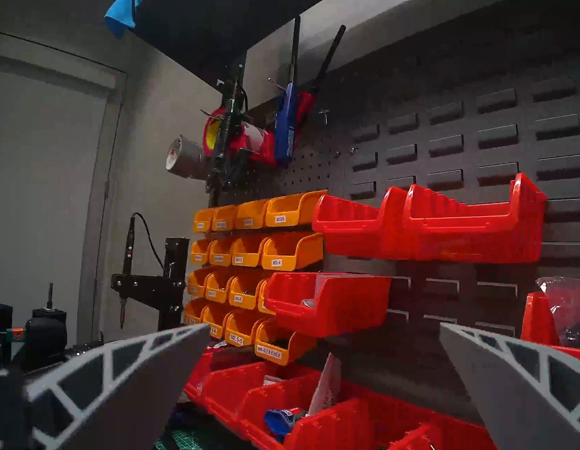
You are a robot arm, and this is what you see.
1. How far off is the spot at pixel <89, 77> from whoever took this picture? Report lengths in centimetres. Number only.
212.9
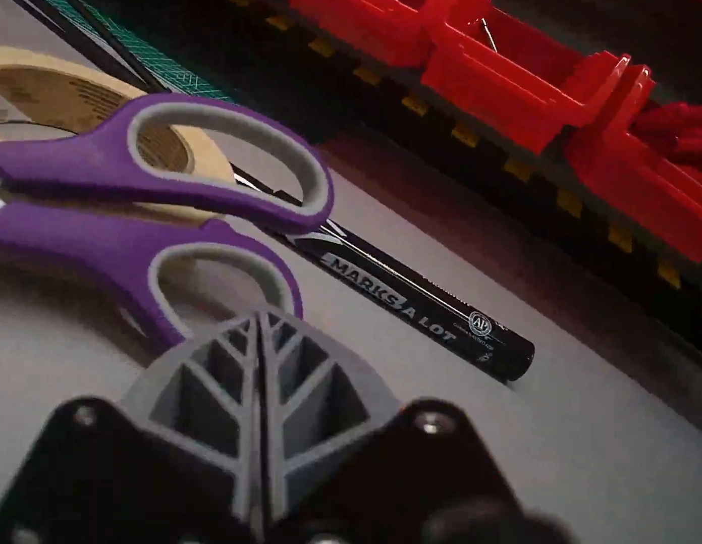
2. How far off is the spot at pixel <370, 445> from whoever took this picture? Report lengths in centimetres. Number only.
7.5
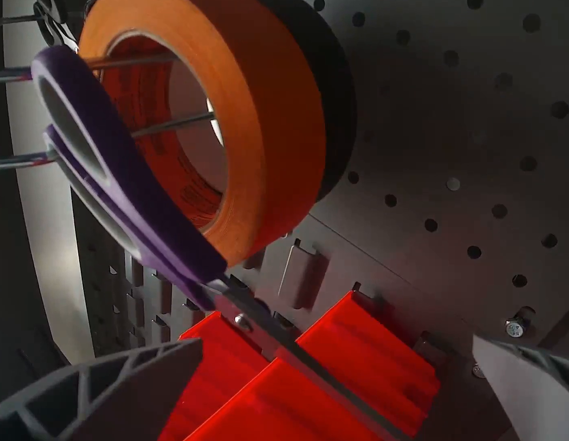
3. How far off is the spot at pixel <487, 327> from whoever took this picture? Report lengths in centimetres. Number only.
19.0
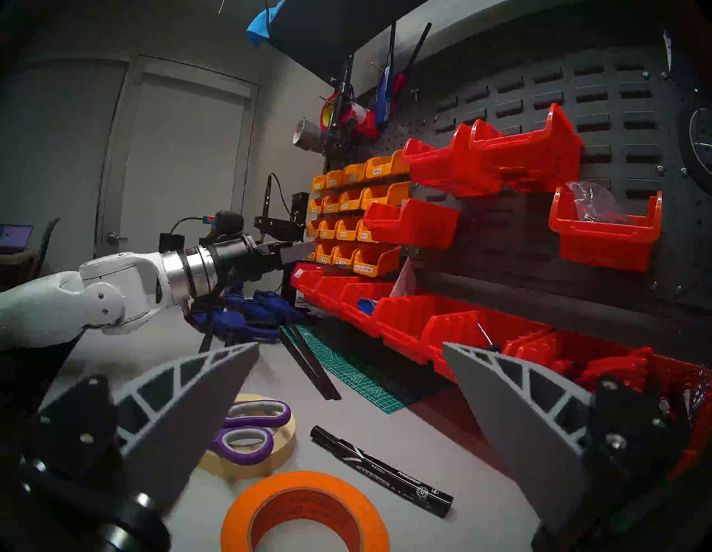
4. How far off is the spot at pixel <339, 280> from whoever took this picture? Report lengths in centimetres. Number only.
61.1
